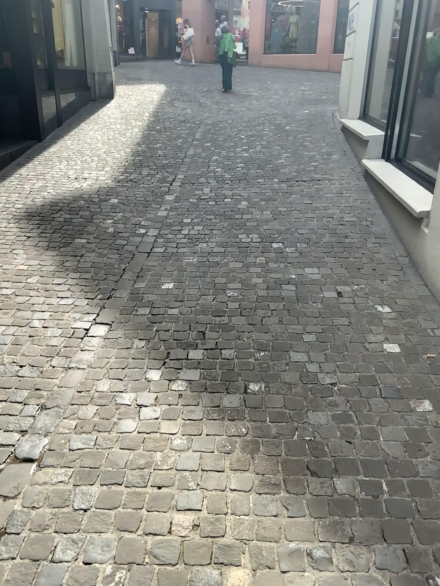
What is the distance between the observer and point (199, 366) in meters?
2.66

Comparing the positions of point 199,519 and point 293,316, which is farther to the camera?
point 293,316

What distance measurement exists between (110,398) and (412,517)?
4.65 feet

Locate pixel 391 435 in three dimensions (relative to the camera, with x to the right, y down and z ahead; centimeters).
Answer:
(75, 65, 212)

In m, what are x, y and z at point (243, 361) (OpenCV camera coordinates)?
(0.13, 0.42, 2.69)

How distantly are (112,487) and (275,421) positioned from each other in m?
0.77

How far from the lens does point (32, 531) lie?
5.61 feet

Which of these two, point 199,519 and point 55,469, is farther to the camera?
point 55,469

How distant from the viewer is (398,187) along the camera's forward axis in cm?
431

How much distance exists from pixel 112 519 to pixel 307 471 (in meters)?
0.76

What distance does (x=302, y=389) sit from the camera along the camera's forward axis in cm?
244

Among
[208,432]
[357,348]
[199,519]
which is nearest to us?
[199,519]

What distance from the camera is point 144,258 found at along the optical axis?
13.1ft

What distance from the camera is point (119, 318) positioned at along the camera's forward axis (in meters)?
3.15

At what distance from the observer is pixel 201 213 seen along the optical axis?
4926mm

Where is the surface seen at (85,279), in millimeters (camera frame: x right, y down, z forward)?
(-1007, -55, 3656)

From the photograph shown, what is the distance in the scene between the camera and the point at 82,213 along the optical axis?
16.3 feet

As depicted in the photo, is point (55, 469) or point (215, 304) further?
point (215, 304)

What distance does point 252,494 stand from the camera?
6.04 feet

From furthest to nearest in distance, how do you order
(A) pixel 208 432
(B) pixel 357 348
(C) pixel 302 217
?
(C) pixel 302 217, (B) pixel 357 348, (A) pixel 208 432

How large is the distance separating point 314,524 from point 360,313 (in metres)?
1.68

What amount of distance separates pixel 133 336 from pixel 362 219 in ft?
8.94

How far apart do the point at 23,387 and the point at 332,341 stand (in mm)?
1714
